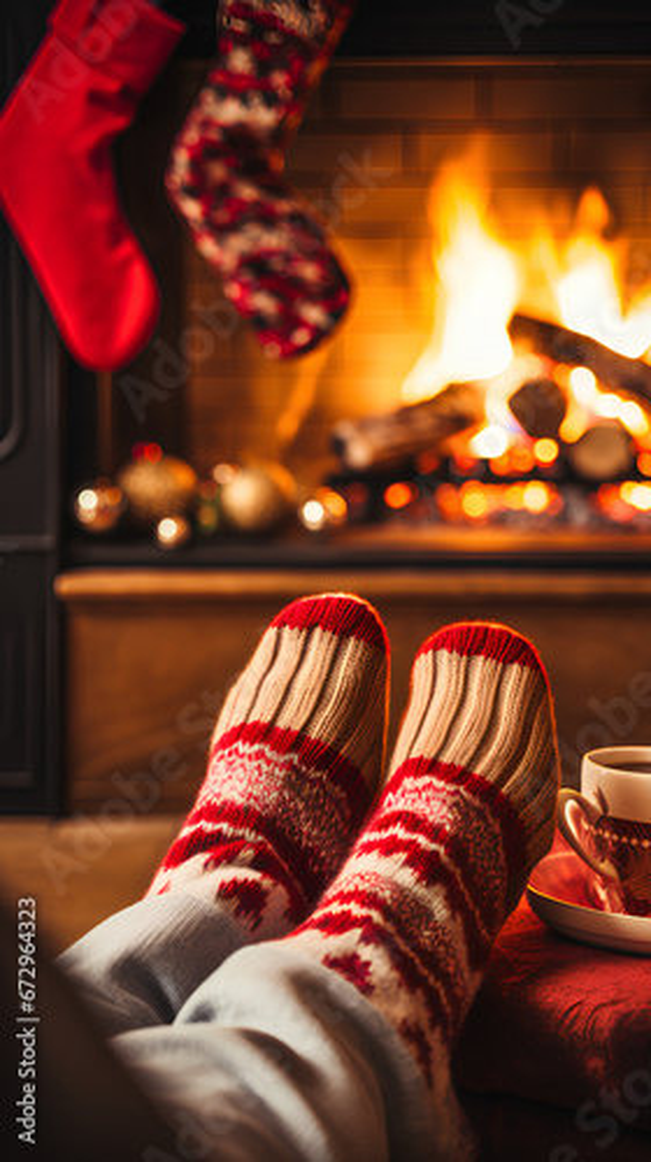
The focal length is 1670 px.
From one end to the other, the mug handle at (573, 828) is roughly 60 mm.
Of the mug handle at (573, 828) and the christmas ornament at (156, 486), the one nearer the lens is the mug handle.
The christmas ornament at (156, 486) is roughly 81 mm across.
